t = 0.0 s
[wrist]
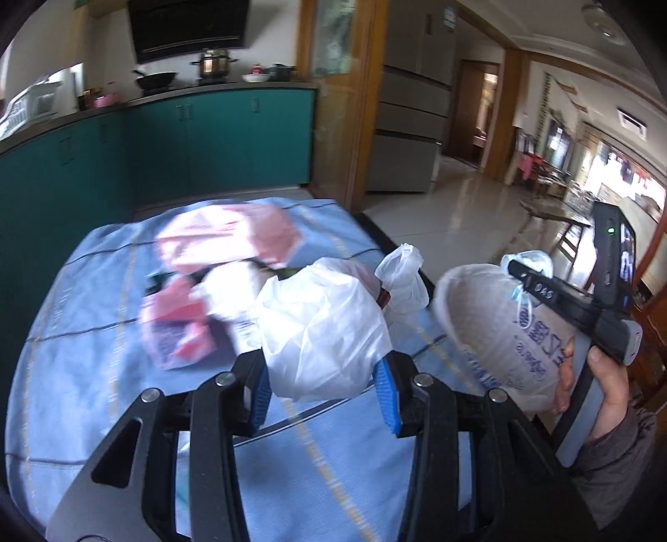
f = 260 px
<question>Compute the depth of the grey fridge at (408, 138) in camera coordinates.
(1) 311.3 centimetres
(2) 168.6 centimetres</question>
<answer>(2)</answer>
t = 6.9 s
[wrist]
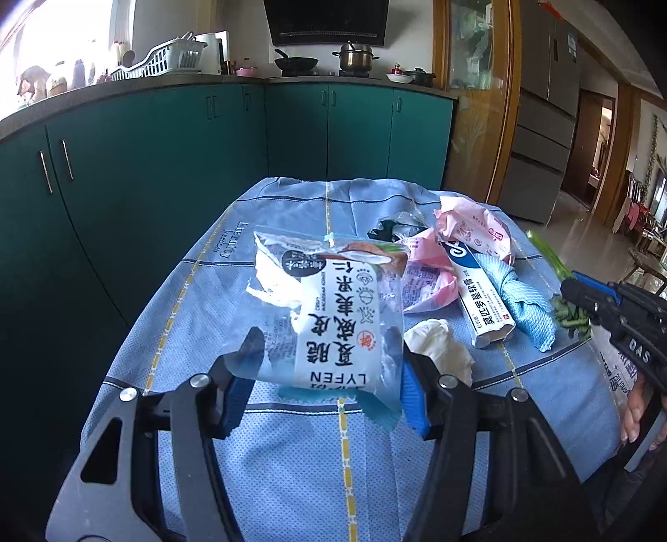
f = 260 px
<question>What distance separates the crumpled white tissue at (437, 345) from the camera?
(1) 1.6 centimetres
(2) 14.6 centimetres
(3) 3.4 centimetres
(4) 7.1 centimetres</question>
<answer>(2)</answer>
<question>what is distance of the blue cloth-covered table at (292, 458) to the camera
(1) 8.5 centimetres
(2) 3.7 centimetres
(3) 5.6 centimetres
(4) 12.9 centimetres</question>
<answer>(4)</answer>
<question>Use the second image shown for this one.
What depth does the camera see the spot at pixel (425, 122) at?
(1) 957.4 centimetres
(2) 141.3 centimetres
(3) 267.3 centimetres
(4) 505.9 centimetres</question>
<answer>(2)</answer>
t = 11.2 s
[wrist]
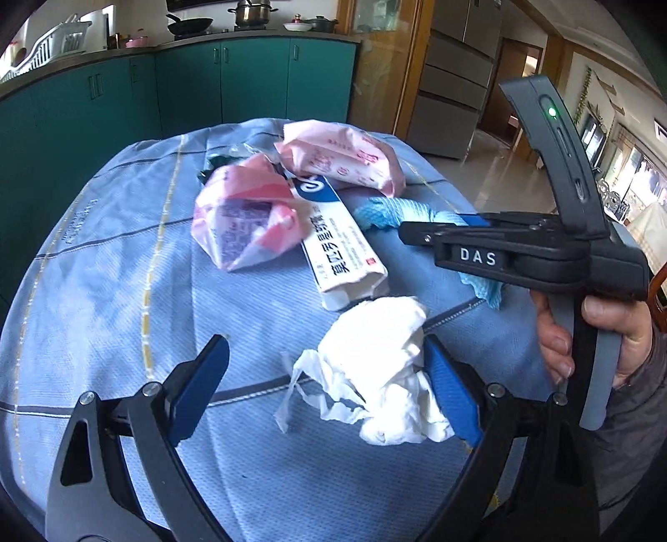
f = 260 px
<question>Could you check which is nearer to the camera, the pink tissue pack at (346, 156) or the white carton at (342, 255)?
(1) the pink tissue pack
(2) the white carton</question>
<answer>(2)</answer>
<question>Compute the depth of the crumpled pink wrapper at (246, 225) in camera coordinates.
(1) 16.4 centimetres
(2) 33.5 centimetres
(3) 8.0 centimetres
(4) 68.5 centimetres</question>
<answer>(1)</answer>
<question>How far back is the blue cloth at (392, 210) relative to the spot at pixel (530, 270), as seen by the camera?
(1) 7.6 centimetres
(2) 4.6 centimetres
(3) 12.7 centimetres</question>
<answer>(3)</answer>
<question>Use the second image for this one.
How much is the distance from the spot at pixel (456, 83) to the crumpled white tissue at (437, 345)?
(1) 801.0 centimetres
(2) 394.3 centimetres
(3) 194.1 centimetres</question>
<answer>(3)</answer>
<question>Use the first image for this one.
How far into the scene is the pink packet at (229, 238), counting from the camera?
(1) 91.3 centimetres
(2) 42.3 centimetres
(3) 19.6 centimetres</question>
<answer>(3)</answer>
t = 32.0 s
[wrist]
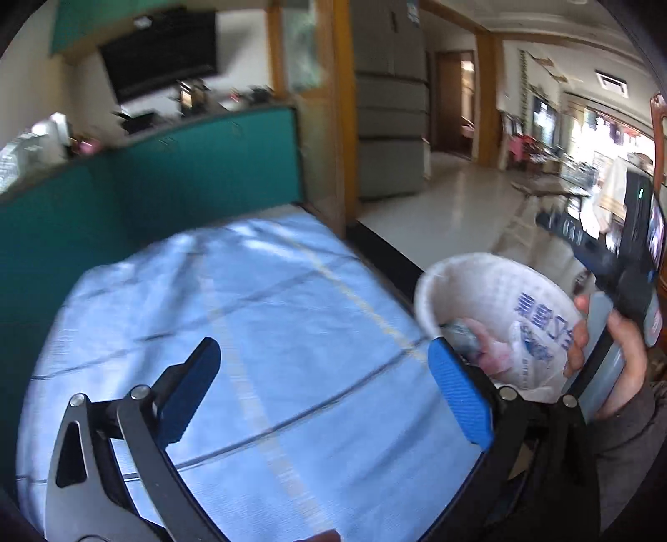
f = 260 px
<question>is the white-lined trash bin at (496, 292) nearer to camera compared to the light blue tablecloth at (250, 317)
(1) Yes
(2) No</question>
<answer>(2)</answer>
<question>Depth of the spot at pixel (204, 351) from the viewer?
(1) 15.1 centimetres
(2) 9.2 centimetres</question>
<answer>(2)</answer>
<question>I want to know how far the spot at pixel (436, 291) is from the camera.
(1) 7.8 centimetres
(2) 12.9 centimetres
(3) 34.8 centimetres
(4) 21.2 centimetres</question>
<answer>(3)</answer>
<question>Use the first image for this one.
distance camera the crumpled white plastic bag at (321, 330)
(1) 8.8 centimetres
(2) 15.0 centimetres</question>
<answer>(1)</answer>
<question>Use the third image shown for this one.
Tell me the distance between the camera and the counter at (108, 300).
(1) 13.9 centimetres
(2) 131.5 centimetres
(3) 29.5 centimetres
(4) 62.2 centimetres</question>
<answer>(1)</answer>
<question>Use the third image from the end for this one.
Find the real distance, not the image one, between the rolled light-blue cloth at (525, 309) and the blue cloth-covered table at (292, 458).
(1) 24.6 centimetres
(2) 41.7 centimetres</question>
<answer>(1)</answer>
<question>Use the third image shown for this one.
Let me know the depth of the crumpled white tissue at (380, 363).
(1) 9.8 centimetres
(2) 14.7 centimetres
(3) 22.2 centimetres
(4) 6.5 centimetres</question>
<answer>(1)</answer>
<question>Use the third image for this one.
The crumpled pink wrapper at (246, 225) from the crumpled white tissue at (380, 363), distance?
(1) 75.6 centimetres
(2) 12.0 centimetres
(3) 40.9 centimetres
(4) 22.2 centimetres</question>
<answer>(2)</answer>
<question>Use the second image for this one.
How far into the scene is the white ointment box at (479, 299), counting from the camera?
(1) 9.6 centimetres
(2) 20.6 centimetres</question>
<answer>(2)</answer>
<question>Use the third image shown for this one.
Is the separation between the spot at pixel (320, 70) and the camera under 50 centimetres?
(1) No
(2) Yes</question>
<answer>(1)</answer>
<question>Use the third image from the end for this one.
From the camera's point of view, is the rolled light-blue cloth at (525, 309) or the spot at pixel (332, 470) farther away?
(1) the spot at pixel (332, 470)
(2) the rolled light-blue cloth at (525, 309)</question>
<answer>(2)</answer>
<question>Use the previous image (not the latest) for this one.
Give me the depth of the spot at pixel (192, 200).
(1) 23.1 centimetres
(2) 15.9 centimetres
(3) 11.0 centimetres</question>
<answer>(1)</answer>
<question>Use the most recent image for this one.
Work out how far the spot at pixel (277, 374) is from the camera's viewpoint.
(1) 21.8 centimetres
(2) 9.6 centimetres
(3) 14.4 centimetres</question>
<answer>(1)</answer>
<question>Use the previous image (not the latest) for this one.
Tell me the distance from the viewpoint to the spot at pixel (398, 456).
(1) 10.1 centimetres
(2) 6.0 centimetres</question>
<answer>(1)</answer>
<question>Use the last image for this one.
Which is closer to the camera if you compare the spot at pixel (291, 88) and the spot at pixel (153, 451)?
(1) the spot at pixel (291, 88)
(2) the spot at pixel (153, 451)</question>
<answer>(2)</answer>
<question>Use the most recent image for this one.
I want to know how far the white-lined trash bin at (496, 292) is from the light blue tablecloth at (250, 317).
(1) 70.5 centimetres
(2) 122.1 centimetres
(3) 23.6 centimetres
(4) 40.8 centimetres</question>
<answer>(4)</answer>
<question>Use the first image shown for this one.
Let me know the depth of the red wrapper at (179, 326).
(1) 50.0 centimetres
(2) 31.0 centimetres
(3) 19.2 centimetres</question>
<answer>(3)</answer>
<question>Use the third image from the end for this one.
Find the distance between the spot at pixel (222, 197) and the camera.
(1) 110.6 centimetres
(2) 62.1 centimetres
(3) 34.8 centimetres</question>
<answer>(1)</answer>
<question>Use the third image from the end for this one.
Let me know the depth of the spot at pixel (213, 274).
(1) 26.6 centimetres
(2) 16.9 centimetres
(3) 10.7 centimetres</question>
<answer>(1)</answer>
